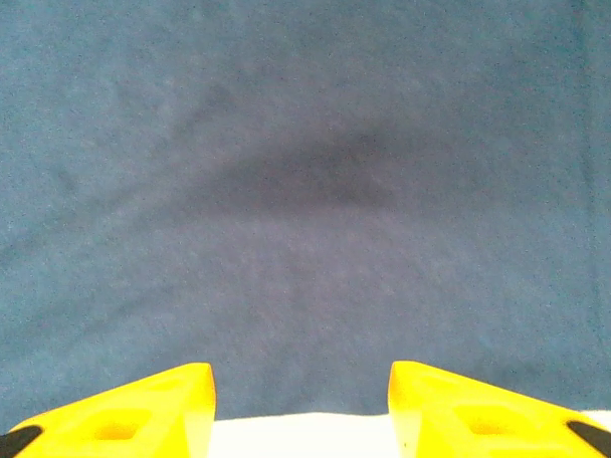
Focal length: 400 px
In this photo, of the point at (45, 423) and the point at (327, 87), the more distant one is the point at (327, 87).
The distance separating the t-shirt @ (299, 193) and the point at (562, 169) is roughly 0.09 m.
The direct distance between the point at (79, 208) and the point at (383, 316) works out to 0.12 m.
The depth at the t-shirt @ (299, 193) is 0.14 m.
The distance between the lens and the point at (562, 169) is 0.14 m.
The camera's distance to the point at (79, 208) comes out to 0.14 m.
